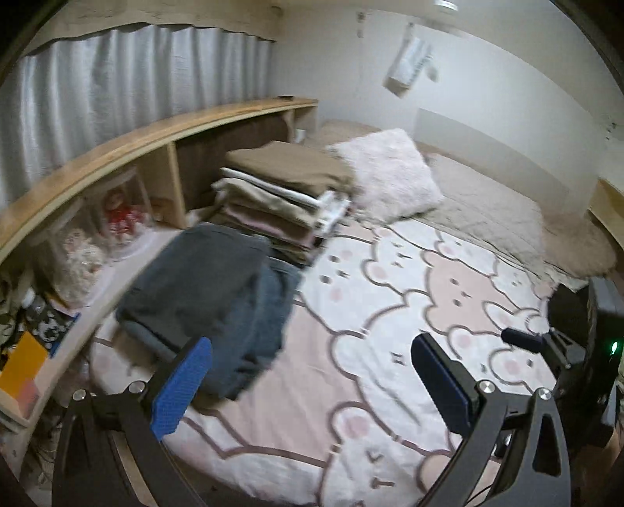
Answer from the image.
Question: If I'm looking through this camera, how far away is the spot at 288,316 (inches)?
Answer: Around 16 in.

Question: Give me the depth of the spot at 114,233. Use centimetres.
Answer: Around 45 cm.

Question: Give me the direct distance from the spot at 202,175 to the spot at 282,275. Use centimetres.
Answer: Around 42 cm.

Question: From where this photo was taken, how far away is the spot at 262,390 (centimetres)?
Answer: Around 35 cm.

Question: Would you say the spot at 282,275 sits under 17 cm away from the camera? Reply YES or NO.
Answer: NO.

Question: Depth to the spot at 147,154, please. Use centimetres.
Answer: Around 43 cm.

